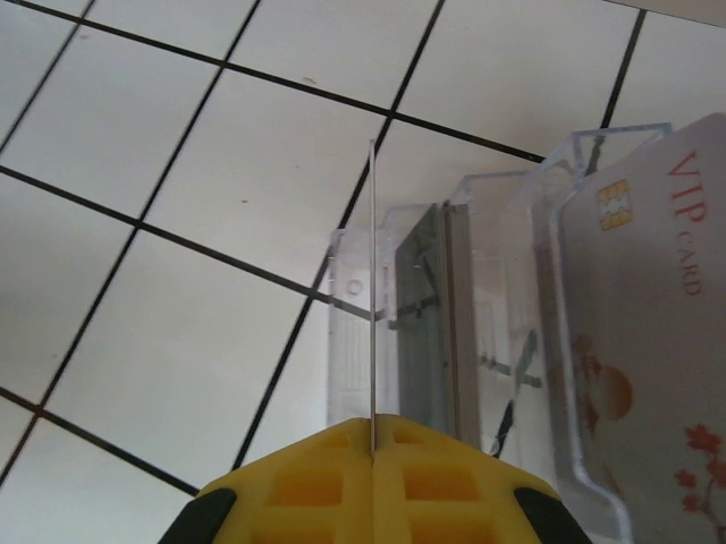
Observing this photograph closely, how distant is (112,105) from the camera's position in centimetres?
24.8

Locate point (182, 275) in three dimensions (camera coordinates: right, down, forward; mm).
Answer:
(-88, 0, 219)

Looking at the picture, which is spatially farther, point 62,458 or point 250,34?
point 250,34

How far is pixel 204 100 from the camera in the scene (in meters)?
0.24

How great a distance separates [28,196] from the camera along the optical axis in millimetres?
239

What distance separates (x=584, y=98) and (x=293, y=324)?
0.18 m

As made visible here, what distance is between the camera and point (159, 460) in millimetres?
198

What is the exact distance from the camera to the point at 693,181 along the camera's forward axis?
0.333ft

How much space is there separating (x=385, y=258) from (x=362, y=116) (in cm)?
7.8

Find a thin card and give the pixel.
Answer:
(372, 283)

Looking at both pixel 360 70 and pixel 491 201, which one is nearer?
pixel 491 201

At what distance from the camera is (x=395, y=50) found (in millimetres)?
237

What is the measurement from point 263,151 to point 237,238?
1.90 inches

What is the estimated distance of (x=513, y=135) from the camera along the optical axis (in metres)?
0.22

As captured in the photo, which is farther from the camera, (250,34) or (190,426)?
(250,34)

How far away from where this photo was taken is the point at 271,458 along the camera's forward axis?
0.07 m

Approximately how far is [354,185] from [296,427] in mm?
117

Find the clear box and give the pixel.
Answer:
(499, 295)

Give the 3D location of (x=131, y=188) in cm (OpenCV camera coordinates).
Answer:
(-12.2, -4.6, 23.4)
